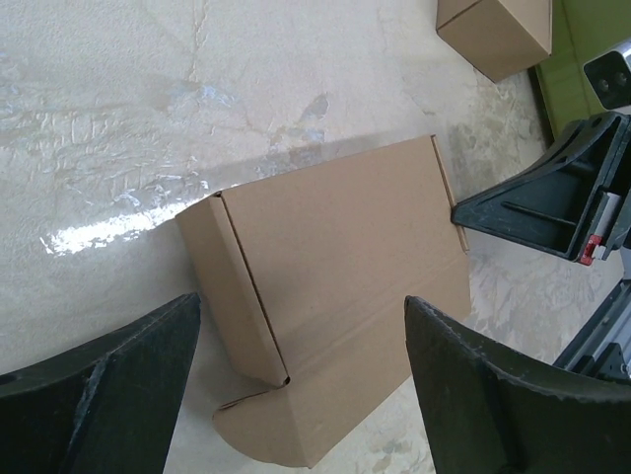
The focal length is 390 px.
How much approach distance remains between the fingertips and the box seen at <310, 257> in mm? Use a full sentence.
Depth-wise, along the approach, the box seen at <310, 257> lies in front of the fingers by 42 mm.
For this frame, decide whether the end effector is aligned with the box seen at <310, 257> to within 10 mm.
No.
